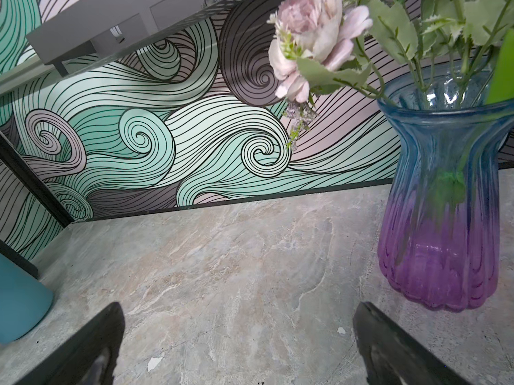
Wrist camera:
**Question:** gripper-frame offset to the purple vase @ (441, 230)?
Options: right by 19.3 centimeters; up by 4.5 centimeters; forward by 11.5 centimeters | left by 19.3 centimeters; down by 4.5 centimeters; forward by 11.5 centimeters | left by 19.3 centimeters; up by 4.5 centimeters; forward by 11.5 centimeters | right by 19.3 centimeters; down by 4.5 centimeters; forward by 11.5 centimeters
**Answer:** right by 19.3 centimeters; down by 4.5 centimeters; forward by 11.5 centimeters

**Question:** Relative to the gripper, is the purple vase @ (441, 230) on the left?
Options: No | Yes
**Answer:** No

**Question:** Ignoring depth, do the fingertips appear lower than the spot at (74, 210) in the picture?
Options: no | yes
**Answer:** yes

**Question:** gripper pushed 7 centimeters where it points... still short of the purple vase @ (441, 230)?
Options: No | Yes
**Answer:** Yes

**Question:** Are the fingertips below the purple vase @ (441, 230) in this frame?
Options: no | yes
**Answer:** yes

